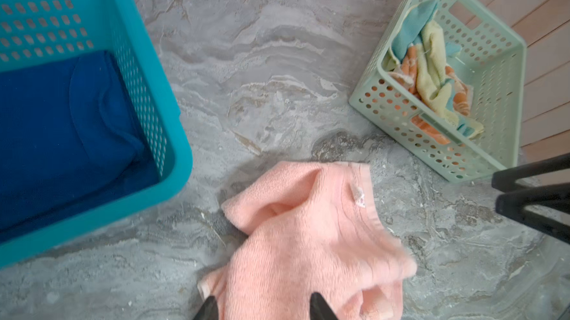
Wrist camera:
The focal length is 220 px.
To bring the tool in line with the pink towel at (319, 245), nudge it right.
To bring the tool in line with the teal basket at (26, 24), nudge it left.
To bring the tool in line with the royal blue towel at (56, 154), nudge it left.
Per the wrist feed, pointing the jaws at the teal basket at (26, 24) needs a move up.
